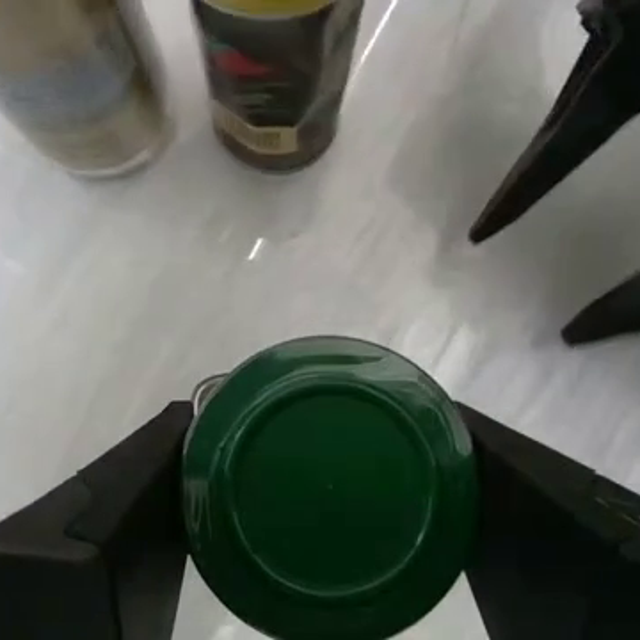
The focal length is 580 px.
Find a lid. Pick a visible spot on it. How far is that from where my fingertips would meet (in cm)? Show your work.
Where the fingertips would meet: at (319, 427), depth: about 11.0 cm
Lid: at (329, 491), depth: about 7.8 cm
Ahead = object depth - fingertip depth = 7.8 - 11.0 = -3.2 cm
Right of the fingertips: about -0.2 cm
Down from the fingertips: about 0.3 cm
Distance = sqrt(ahead^2 + right^2 + down^2) = sqrt((-3.2)^2 + (-0.2)^2 + 0.3^2) = 3.2 cm
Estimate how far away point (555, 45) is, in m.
0.229
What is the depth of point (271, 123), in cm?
18.1
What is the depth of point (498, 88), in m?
0.228
